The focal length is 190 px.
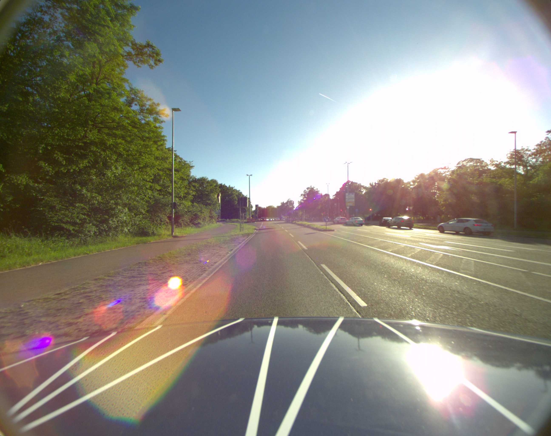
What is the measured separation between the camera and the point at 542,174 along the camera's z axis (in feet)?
93.0

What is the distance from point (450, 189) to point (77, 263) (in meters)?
43.1

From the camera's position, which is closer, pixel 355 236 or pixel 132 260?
pixel 132 260

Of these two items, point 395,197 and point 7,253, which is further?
point 395,197

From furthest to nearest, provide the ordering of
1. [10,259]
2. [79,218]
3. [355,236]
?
[355,236] > [79,218] > [10,259]

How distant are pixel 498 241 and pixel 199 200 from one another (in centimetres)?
3350

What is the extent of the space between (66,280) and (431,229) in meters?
30.8

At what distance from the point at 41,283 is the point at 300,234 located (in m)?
14.9

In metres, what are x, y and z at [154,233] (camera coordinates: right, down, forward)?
(-9.37, 1.01, 14.82)

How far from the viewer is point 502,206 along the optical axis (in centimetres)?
2630

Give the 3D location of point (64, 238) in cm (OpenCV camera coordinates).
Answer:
(-918, 79, 839)

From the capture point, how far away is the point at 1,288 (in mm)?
4691

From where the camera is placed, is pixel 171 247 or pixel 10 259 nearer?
pixel 10 259

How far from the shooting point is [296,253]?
29.0 feet

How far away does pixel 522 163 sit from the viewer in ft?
94.2

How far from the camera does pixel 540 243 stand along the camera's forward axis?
11017 mm

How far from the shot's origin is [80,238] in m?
8.80

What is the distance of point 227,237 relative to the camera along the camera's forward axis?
16.1 metres

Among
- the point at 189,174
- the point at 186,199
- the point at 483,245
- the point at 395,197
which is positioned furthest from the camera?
the point at 395,197

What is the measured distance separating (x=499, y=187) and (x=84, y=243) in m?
43.5

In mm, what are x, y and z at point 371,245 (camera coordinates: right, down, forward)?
(4961, 1346, 10166)

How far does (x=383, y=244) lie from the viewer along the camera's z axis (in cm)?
1042

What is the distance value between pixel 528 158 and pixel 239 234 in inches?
1735
